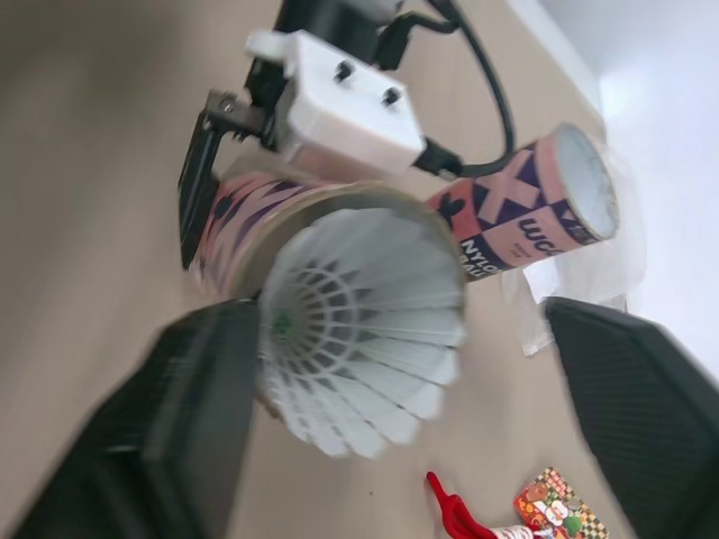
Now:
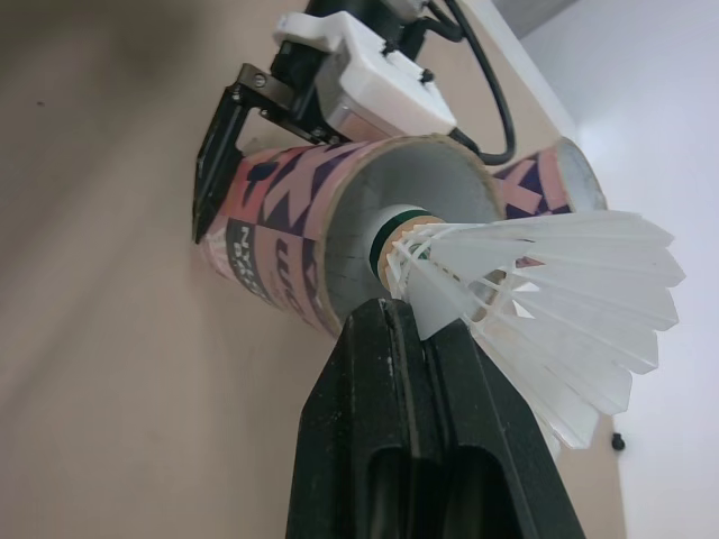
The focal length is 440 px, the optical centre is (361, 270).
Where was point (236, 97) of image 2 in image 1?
[206, 124]
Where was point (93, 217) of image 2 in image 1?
[81, 254]
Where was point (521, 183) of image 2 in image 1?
[519, 176]
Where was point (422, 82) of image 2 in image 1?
[388, 102]
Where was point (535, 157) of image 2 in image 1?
[532, 147]
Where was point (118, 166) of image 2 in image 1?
[102, 198]
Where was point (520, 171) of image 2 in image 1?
[518, 161]
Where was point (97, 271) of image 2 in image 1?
[90, 308]
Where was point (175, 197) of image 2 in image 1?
[163, 221]
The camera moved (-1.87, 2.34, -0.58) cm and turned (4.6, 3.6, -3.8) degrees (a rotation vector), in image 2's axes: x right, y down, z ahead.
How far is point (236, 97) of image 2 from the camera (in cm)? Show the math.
Same point in image 1: (206, 124)
Lens distortion: small
Corrected for the turn = (206, 124) rotated by (-4.6, -3.6, 3.8) degrees = (187, 149)
Shift in y = 149 - 97 = 52 px
Pixels from centre = 149 - 270 = -121 px
Depth = (focal length * move down - pixels from centre * move ahead) / shift = (440 * 2.34 - (-121) * (-0.58)) / 52 = (1029.6 - 70.18) / 52 = 959.42 / 52 = 18.5 cm
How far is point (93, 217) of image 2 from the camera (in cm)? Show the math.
Same point in image 1: (81, 254)
Lens distortion: small
Corrected for the turn = (81, 254) rotated by (-4.6, -3.6, 3.8) degrees = (42, 269)
Shift in y = 269 - 217 = 52 px
Pixels from centre = 269 - 270 = -1 px
Depth = (focal length * move down - pixels from centre * move ahead) / shift = (440 * 2.34 - (-1) * (-0.58)) / 52 = (1029.6 - 0.58) / 52 = 1029.02 / 52 = 19.8 cm
